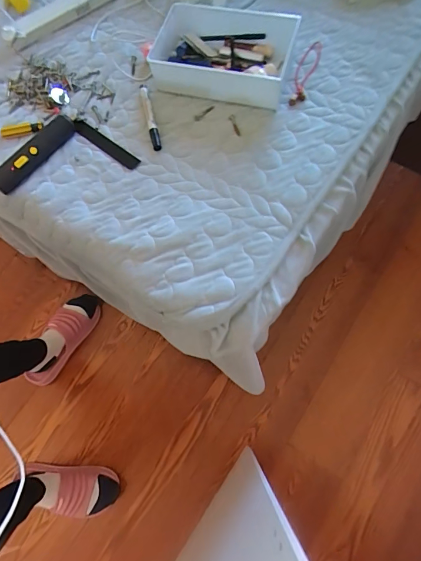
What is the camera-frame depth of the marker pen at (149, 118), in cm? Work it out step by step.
Opposite edges: (141, 85), (158, 151)
Physical size across the line of sight ≈ 11.4 cm
Size in pixels = √((158 - 141)² + (151 - 85)²) = 68 px
Focal length ≈ 370 px
Depth = focal length · physical size / size in pixels = 370 · 11.4 / 68 = 62.0 cm
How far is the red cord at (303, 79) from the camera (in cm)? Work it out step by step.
Opposite edges: (316, 41), (292, 106)
Physical size across the line of sight ≈ 12.0 cm
Size in pixels = √((316 - 292)² + (106 - 41)²) = 69 px
Depth = focal length · physical size / size in pixels = 370 · 12.0 / 69 = 64.3 cm
